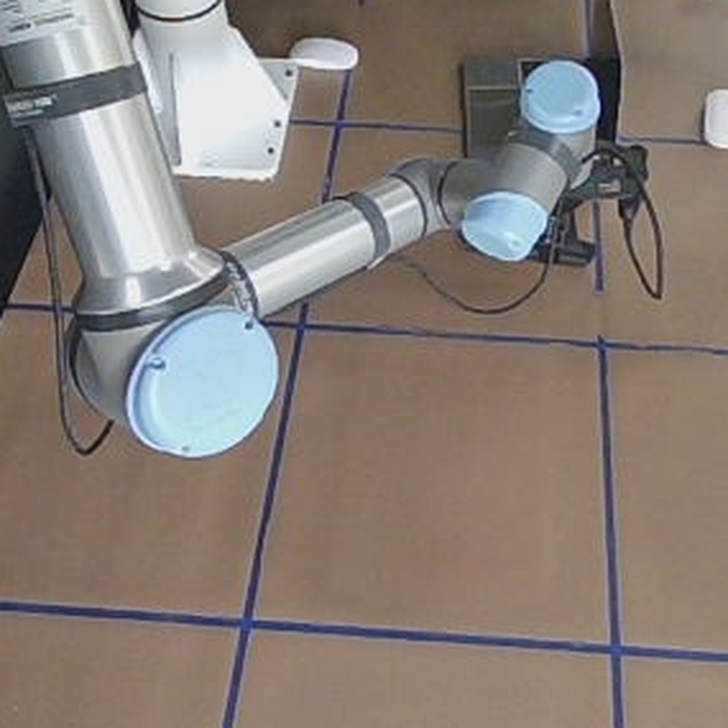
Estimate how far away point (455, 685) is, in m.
0.987
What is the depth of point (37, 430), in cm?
116.0
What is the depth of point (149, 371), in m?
0.656
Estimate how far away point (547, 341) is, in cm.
124.0
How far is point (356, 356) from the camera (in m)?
1.228
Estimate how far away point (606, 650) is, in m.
1.006
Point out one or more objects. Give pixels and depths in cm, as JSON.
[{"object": "white computer mouse", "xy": [318, 52], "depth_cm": 155.3}, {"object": "grey laptop", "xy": [491, 90], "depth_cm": 150.9}]
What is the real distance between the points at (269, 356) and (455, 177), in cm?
35.2
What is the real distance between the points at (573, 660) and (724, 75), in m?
1.026
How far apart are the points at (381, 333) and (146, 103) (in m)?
0.628
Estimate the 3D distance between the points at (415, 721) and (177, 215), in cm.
57.9
